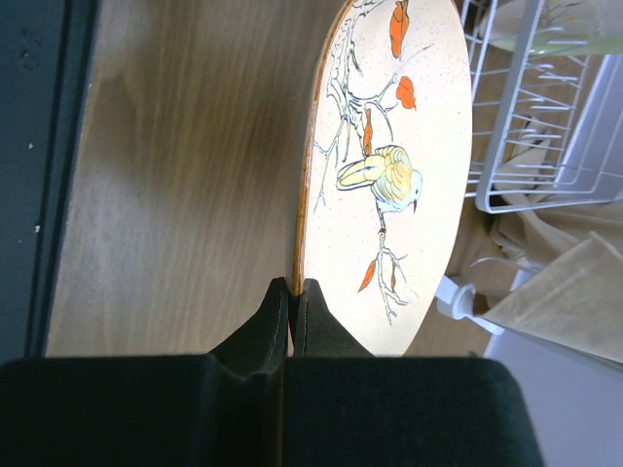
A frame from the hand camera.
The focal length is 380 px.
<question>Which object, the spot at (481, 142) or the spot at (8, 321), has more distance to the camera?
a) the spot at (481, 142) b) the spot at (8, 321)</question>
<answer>a)</answer>
